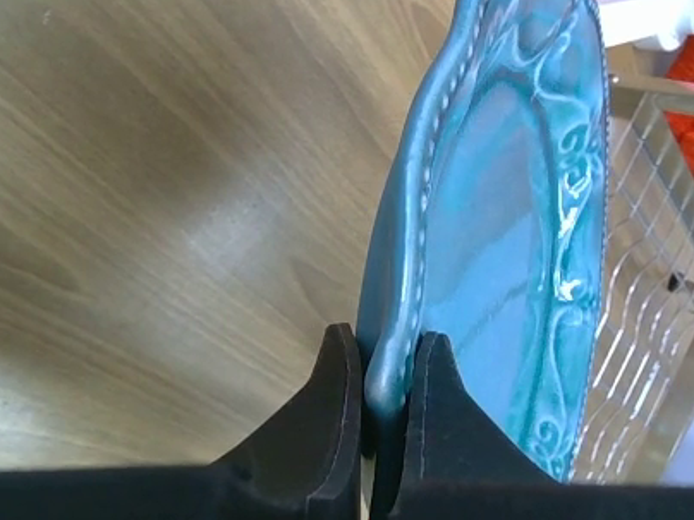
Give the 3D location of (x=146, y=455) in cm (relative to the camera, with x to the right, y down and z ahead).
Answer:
(-9.4, 9.3, 33.2)

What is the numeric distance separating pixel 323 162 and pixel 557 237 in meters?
0.144

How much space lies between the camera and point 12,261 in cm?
26.9

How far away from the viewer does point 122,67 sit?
0.893 feet

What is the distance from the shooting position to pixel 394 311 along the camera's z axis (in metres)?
0.112

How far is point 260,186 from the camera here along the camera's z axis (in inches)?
12.92

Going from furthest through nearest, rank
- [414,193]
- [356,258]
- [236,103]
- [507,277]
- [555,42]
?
[356,258] > [236,103] > [507,277] > [555,42] > [414,193]

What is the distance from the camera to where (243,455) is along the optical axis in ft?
0.271

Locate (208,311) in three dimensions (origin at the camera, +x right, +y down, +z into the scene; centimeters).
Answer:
(-6.5, 2.5, 33.1)

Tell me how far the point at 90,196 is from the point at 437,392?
0.707 feet

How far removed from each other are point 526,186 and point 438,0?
0.190 metres

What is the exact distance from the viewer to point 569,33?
0.626 feet

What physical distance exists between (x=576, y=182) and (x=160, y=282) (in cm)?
18.5

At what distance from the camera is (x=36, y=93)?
0.841 feet

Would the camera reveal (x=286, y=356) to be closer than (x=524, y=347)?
No

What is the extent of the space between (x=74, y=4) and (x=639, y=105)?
11.77 inches

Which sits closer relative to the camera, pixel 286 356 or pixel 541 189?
pixel 541 189

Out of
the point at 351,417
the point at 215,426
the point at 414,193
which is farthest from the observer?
the point at 215,426

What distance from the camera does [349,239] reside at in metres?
0.375

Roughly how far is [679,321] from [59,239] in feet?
2.075

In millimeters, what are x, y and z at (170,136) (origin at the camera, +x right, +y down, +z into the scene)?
(-73, -52, 293)

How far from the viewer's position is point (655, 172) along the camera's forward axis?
484mm

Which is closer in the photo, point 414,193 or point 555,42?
point 414,193
